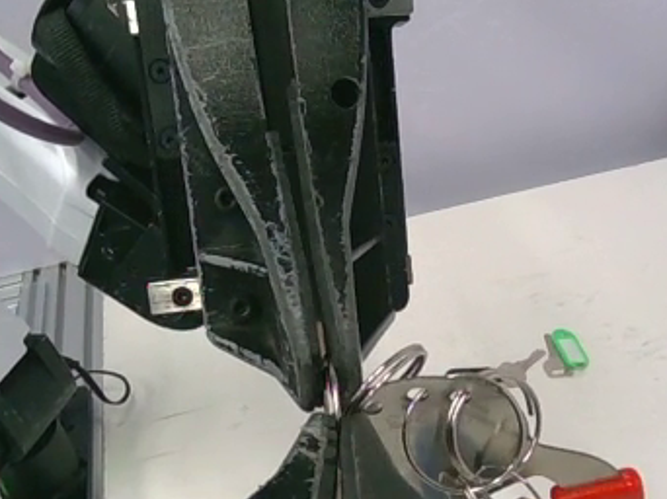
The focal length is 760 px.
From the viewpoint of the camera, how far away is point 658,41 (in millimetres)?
853

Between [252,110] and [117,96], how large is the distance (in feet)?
0.409

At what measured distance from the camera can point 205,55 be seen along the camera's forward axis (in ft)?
0.616

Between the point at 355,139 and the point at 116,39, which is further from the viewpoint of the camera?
the point at 116,39

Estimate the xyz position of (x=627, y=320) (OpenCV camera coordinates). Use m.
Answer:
(0.264, 0.064, 0.673)

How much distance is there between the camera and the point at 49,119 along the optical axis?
32.9 centimetres

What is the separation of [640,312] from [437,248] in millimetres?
210

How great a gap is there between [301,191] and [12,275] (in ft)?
2.458

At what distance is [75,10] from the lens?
0.278 meters

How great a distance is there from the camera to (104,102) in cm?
29.5

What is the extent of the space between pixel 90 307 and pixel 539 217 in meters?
0.477

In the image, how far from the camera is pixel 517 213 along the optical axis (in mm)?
822

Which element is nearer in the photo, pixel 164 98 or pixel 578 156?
pixel 164 98

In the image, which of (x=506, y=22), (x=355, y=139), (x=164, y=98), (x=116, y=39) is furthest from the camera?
(x=506, y=22)

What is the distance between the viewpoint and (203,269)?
0.639 feet

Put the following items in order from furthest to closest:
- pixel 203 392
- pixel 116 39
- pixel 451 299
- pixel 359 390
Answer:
pixel 451 299
pixel 203 392
pixel 116 39
pixel 359 390

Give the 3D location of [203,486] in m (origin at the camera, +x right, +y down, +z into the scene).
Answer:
(-0.102, 0.186, 0.581)

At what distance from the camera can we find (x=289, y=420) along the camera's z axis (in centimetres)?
62.5

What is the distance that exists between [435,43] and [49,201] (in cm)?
54.7

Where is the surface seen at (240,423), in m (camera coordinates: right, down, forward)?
(-0.078, 0.147, 0.629)

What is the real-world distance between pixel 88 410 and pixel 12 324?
167 millimetres

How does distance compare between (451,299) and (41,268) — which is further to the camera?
(41,268)

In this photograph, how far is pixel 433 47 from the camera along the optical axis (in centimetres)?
80.1
